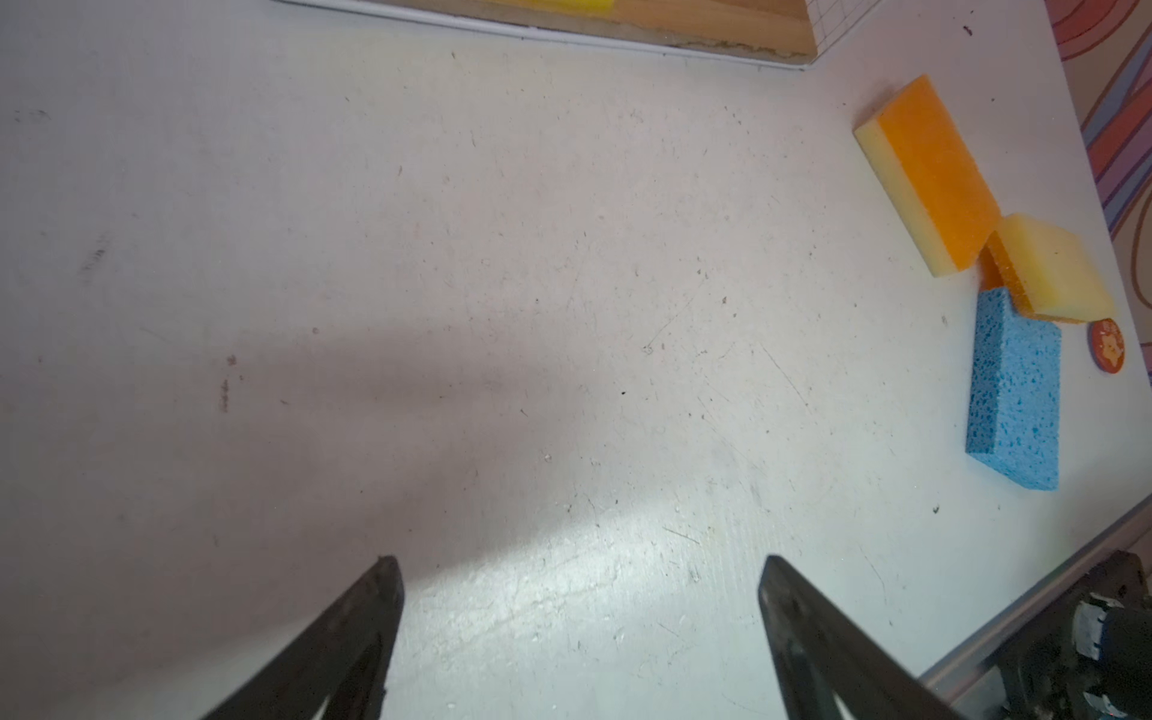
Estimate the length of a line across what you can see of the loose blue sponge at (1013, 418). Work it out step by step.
True span ≈ 11.1 cm
Edges: (1012, 480), (1016, 313)
Span in pixels = √((1016 - 1012)² + (480 - 313)²) = 167 px
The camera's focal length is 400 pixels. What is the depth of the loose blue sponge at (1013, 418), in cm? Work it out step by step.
Depth = focal length · true span / span in pixels = 400 · 11.1 / 167 = 26.6 cm
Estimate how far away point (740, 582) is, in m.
0.198
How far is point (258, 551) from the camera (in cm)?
13.2
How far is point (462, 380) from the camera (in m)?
0.162
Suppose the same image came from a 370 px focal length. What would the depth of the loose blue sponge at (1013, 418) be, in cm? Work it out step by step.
Depth = focal length · true span / span in pixels = 370 · 11.1 / 167 = 24.6 cm
